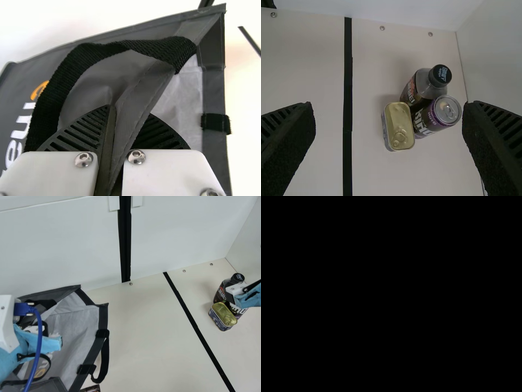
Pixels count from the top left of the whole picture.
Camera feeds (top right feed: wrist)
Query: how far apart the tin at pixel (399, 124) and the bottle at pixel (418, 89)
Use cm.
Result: approximately 8.9 cm
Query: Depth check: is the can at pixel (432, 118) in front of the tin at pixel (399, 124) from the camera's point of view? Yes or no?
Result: yes
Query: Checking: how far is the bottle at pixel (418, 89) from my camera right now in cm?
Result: approximately 41.2 cm
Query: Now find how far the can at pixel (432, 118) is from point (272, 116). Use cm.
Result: approximately 31.5 cm
